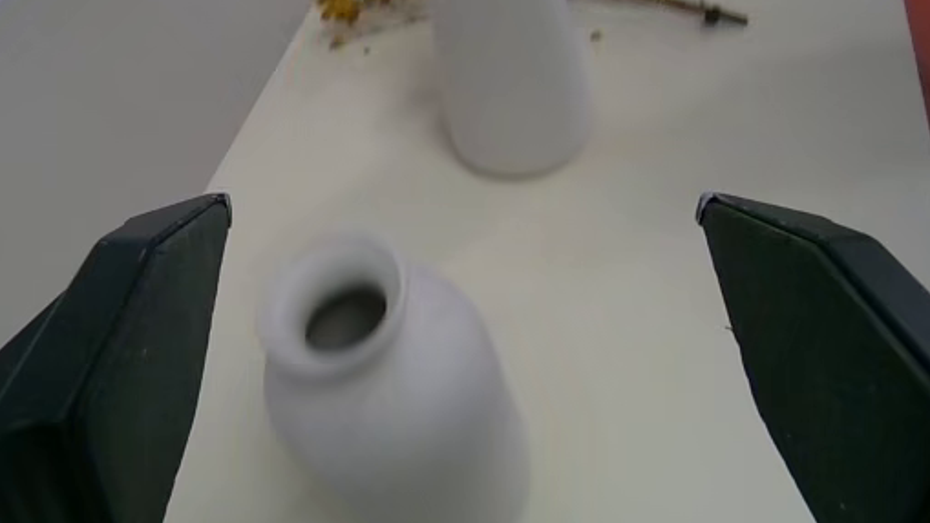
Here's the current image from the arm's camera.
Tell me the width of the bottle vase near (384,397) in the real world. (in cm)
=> roughly 7 cm
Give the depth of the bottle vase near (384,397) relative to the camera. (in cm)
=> About 20 cm.
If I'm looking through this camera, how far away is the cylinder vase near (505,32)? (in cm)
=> Looks like 33 cm.
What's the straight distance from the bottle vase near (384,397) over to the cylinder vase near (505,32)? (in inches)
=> It's about 7 in.
